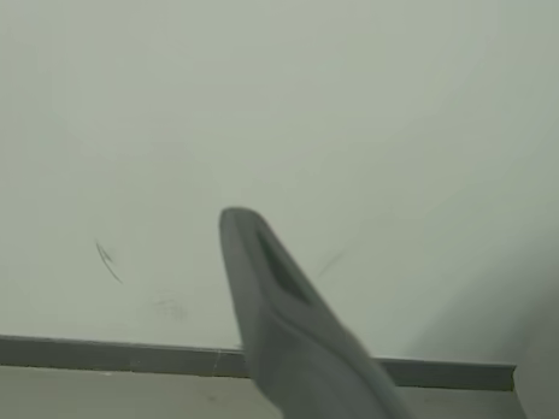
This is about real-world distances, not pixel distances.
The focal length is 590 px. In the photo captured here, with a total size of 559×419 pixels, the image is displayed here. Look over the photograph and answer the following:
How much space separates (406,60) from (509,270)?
1.072ft

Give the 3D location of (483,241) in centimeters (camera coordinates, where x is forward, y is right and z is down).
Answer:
(76.4, 22.7, 3.4)

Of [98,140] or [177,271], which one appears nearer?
[98,140]

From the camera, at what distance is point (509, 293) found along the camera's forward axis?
0.828m

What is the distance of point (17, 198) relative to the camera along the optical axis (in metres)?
0.579

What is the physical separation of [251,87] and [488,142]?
0.262m

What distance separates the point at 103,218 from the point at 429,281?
15.71 inches

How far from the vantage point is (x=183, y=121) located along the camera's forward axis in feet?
1.887

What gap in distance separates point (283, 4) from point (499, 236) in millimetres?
393

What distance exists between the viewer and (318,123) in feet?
2.017

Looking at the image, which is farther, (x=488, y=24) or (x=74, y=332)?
(x=74, y=332)

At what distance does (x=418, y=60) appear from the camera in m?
0.601

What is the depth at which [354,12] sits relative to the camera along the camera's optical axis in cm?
55.6

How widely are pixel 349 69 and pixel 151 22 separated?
7.72 inches

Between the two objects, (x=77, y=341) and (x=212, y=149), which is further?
(x=77, y=341)

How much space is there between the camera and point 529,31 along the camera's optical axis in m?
0.613

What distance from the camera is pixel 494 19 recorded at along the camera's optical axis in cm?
59.6

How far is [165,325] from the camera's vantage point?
2.412ft

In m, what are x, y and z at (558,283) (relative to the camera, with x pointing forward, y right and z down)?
(0.834, 0.330, 0.086)

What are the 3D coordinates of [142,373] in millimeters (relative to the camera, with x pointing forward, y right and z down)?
(732, -165, 204)

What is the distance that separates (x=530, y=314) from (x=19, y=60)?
704 mm
